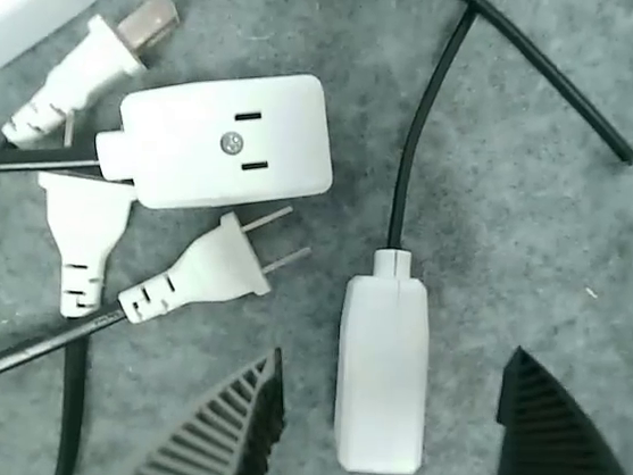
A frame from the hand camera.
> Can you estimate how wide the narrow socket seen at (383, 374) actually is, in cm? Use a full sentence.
The estimated width of the narrow socket seen at (383, 374) is 2.4 centimeters.
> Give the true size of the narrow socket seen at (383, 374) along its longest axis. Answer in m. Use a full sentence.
The span of the narrow socket seen at (383, 374) along its longest direction is 0.059 meters.
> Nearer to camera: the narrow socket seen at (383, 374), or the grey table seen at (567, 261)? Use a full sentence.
Of the narrow socket seen at (383, 374) and the grey table seen at (567, 261), the one in front from the camera's view is the narrow socket.
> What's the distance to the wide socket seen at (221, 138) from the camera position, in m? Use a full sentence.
From where the picture was taken, the wide socket seen at (221, 138) is about 0.131 meters away.
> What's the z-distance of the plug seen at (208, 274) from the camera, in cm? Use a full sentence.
From the lens, the plug seen at (208, 274) is about 14.0 centimeters away.
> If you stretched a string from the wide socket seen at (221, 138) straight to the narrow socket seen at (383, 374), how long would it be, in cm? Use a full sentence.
The straight-line distance between the wide socket seen at (221, 138) and the narrow socket seen at (383, 374) is 7.4 centimeters.
